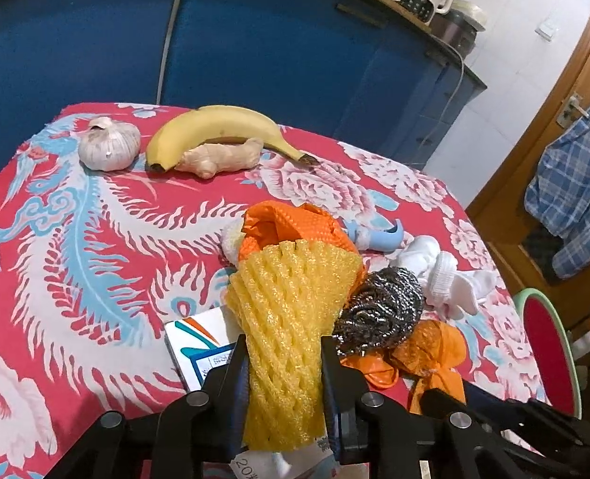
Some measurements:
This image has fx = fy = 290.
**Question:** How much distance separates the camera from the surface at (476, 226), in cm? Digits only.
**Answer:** 117.5

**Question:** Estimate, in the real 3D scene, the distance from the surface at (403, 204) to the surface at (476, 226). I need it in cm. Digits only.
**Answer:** 112.6

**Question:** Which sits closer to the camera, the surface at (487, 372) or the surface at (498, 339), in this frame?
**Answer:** surface at (487, 372)

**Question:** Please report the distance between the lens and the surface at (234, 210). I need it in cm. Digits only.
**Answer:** 21.6

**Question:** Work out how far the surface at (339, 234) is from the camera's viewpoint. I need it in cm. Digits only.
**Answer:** 14.5

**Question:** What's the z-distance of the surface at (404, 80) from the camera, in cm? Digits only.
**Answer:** 72.8

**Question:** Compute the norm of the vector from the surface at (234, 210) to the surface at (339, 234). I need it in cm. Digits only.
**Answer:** 10.0

